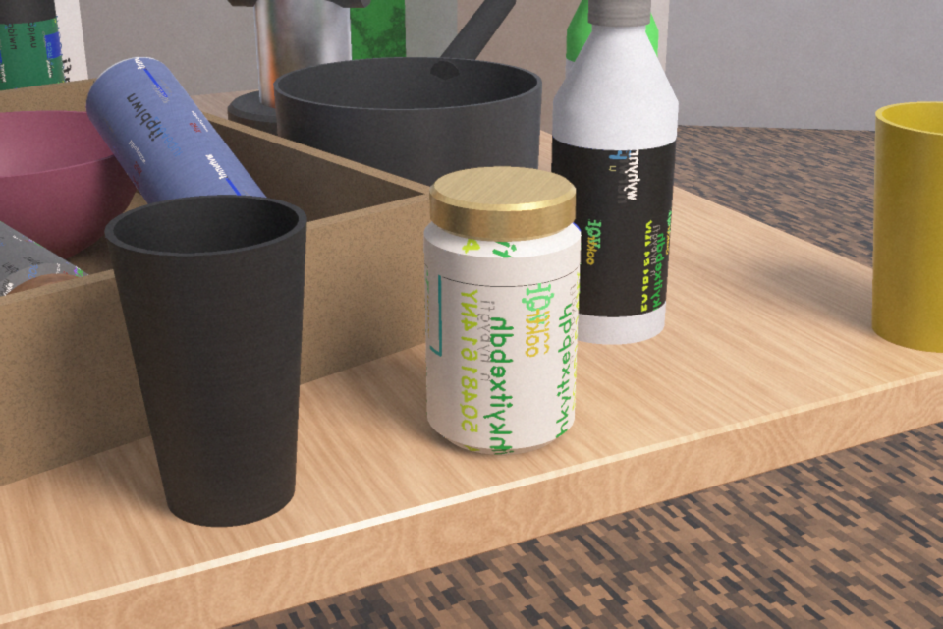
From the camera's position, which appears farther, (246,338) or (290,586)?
(290,586)

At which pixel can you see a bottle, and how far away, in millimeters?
(619, 173), 575 millimeters

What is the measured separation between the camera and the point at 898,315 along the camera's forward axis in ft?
1.971

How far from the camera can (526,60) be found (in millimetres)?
2389

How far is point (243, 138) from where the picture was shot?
71.9 centimetres

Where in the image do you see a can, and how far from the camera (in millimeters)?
[162,135], 632 millimeters

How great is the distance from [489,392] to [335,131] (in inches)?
10.46

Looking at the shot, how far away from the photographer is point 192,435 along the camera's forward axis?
0.432m

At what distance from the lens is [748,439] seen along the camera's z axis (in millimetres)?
533

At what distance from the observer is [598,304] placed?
60.1 centimetres

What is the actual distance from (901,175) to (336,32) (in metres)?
0.510

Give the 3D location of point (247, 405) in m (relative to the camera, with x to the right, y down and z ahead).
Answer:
(-0.081, 0.033, 0.430)

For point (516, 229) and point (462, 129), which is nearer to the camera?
point (516, 229)

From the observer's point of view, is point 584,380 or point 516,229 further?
point 584,380

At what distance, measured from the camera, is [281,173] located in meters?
0.696

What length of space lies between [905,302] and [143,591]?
15.29 inches

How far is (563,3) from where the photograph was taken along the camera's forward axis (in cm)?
222.6

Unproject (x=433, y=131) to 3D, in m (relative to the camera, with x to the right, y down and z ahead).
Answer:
(-0.022, -0.105, 0.687)

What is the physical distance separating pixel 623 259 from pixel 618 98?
0.080 meters
